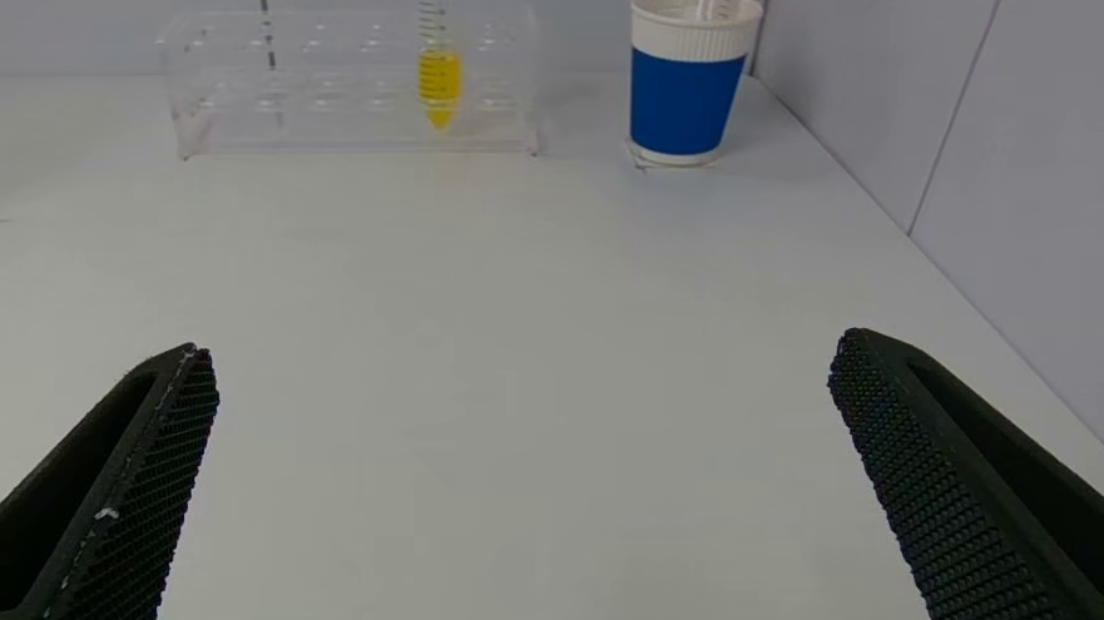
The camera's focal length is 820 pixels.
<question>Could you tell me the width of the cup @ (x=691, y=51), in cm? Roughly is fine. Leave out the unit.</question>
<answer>6</answer>
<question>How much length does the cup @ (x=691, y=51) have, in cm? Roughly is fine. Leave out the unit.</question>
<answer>9</answer>
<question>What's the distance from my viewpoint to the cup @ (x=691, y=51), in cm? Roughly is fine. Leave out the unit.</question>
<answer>47</answer>
